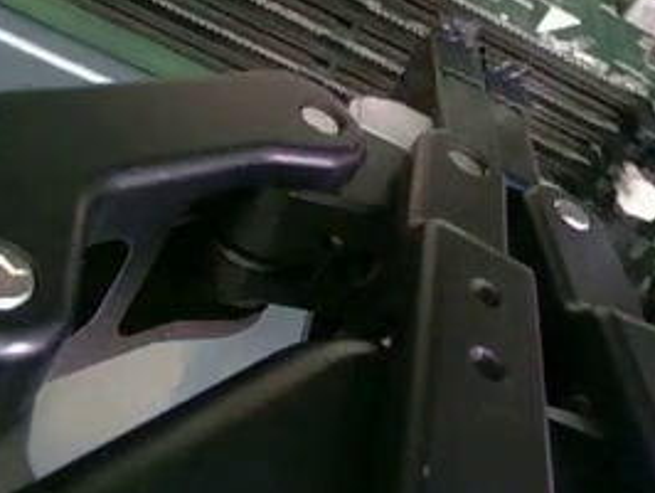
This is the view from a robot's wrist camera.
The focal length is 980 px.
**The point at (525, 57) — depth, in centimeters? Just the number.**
19.3

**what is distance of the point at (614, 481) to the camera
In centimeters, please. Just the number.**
8.5

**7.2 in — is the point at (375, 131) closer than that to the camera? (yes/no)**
yes

